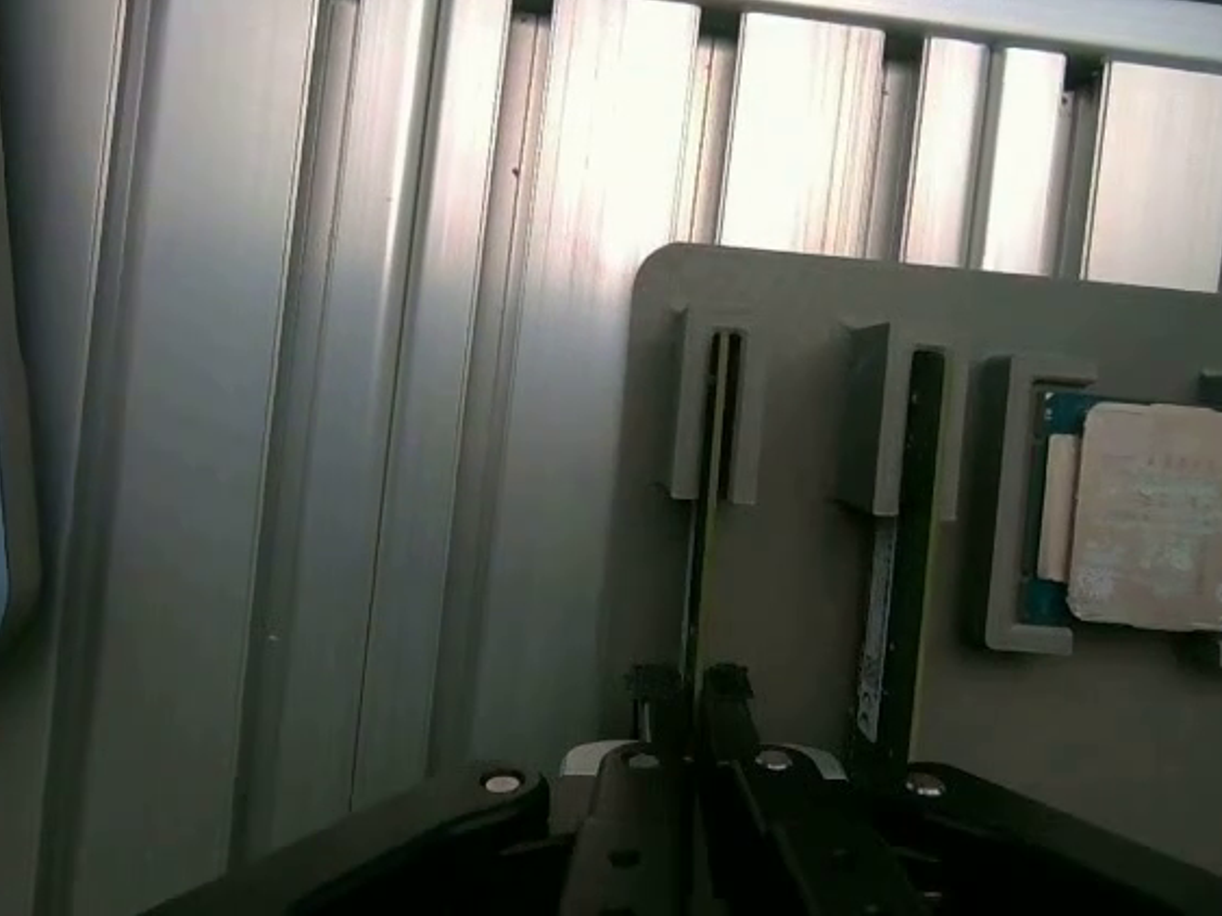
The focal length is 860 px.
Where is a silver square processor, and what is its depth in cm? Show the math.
Pixel: (1181, 487)
Edge pixels: (1167, 630), (1186, 408)
Size in pixels = sqrt((1186 - 1167)^2 + (630 - 408)^2) = 223 px
Real size: about 4.3 cm
Depth = focal length * real size / size in pixels = 860 * 4.3 / 223 = 16.6 cm
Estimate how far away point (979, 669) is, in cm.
17.5
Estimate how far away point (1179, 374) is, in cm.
17.6
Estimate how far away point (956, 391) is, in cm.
15.3
